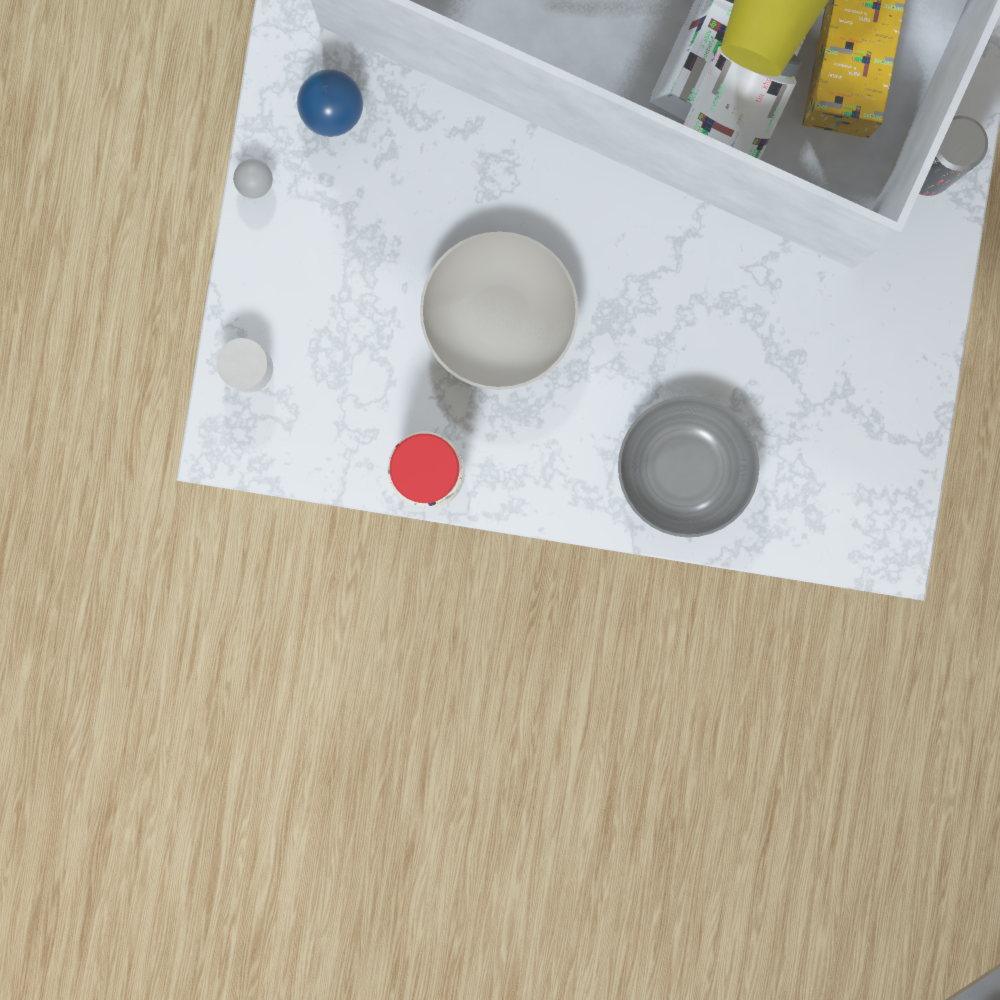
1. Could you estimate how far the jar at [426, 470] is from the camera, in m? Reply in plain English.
About 1.7 metres from the camera.
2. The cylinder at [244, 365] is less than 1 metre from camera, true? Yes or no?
no
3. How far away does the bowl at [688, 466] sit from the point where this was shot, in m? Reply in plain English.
1.8 metres or so.
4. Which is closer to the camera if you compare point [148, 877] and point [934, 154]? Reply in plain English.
Point [934, 154] is nearer.
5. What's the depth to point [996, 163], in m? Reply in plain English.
Depth: 2.7 metres.
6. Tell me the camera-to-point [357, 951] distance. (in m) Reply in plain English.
That's 2.7 metres.
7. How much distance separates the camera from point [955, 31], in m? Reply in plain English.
The depth is 1.8 metres.
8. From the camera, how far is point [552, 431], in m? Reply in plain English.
Depth: 1.8 metres.
